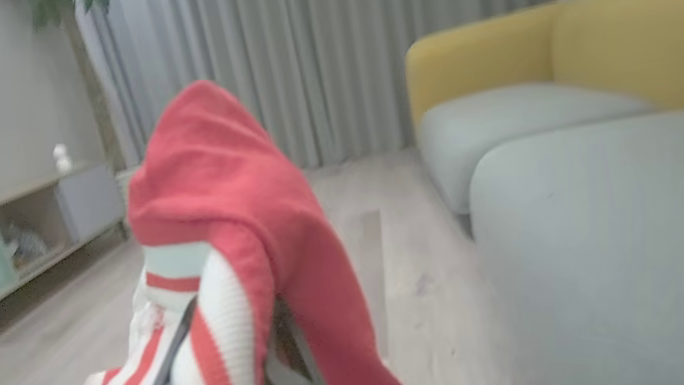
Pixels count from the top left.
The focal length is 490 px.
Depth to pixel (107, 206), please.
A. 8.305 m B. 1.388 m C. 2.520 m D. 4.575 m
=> C. 2.520 m
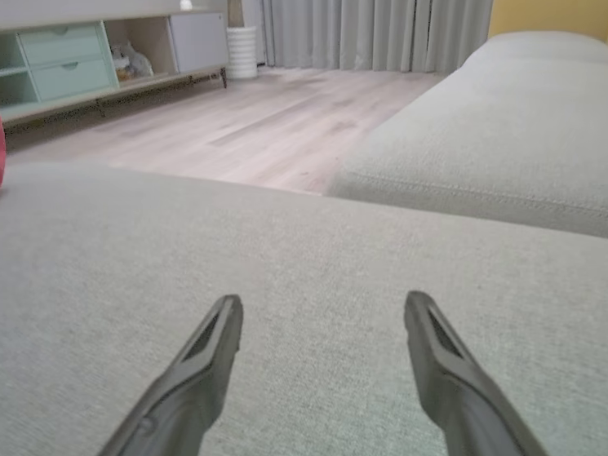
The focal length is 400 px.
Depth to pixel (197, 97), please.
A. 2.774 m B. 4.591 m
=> A. 2.774 m
